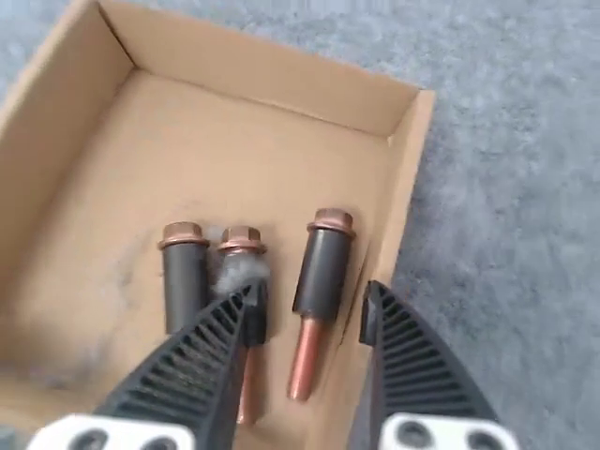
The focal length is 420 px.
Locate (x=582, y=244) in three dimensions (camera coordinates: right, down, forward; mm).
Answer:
(118, 8, 183)

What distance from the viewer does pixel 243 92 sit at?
0.210 metres

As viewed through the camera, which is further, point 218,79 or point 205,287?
point 218,79

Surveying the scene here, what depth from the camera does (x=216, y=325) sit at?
0.343 feet

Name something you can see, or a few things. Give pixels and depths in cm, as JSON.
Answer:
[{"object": "box", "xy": [262, 71], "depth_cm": 19.3}]

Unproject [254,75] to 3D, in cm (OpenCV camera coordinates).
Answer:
(-2.6, -7.0, 19.7)

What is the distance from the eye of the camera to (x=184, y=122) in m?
0.210

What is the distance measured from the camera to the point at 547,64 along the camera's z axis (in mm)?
218

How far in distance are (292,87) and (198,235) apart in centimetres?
8.1

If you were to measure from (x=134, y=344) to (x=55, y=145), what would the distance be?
0.092m

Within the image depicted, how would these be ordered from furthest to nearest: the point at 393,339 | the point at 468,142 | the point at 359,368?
the point at 468,142 > the point at 359,368 > the point at 393,339

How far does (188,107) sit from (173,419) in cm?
16.9

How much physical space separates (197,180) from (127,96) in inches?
2.44

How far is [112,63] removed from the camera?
0.669ft

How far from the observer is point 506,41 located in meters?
0.224

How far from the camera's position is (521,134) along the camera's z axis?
0.204 m

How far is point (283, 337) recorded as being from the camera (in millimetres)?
172

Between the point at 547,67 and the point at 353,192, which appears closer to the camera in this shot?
the point at 353,192
